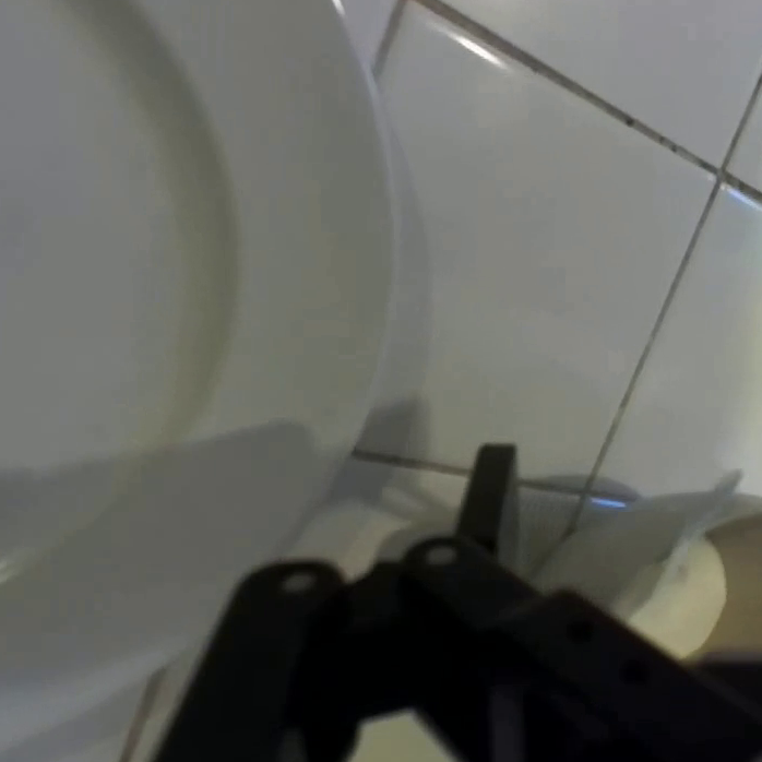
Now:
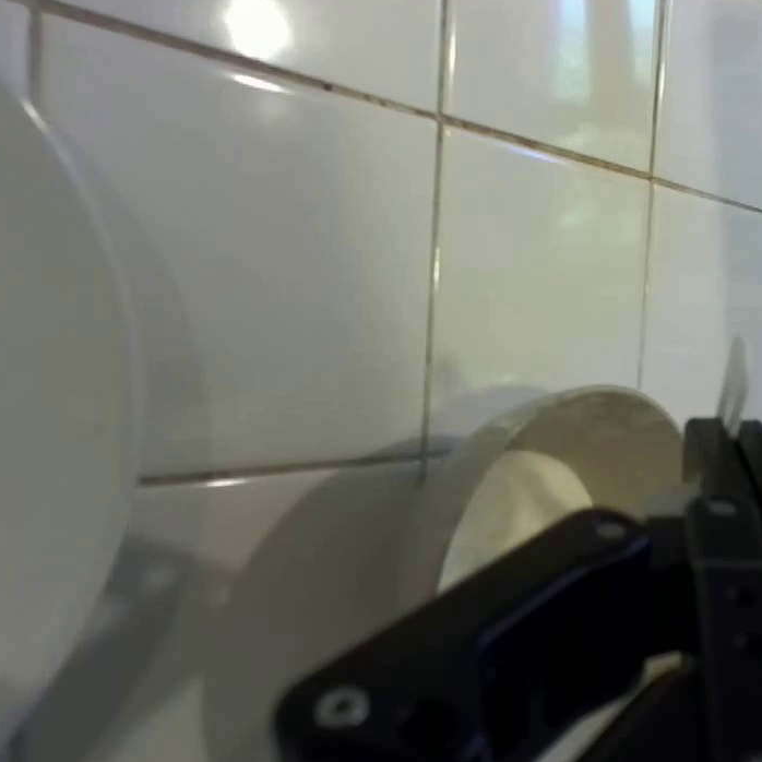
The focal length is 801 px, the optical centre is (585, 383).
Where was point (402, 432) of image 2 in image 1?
[574, 467]
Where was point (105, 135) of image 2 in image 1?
[419, 126]
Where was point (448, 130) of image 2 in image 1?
[723, 187]
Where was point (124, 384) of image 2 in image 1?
[360, 375]
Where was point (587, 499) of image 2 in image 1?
[721, 586]
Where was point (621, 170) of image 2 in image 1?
out of view
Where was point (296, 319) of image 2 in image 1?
[520, 337]
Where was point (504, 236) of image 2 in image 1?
[737, 303]
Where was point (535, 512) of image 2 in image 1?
[668, 583]
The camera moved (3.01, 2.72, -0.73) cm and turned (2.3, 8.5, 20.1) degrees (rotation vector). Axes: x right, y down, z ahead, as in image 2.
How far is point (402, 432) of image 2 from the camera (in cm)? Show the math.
In image 1: (574, 467)
Lens distortion: small
Without the rotation = (574, 467) rotated by (-2.3, -8.5, -20.1) degrees = (492, 520)
Disparity in x = 492 − 402 = 90 px
Pixels from centre = 492 − 585 = -93 px
Depth = (focal length × move right − pixels from centre × move ahead) ÷ disparity = (801 × 3.01 − (-93) × (-0.73)) ÷ 90 = (2411.01 − 67.89) ÷ 90 = 2343.12 ÷ 90 = 26.0 cm
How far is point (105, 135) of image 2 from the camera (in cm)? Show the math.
In image 1: (419, 126)
Lens distortion: small
Without the rotation = (419, 126) rotated by (-2.3, -8.5, -20.1) degrees = (218, 245)
Disparity in x = 218 − 105 = 113 px
Pixels from centre = 218 − 585 = -367 px
Depth = (focal length × move right − pixels from centre × move ahead) ÷ disparity = (801 × 3.01 − (-367) × (-0.73)) ÷ 113 = (2411.01 − 267.91) ÷ 113 = 2143.1 ÷ 113 = 19.0 cm
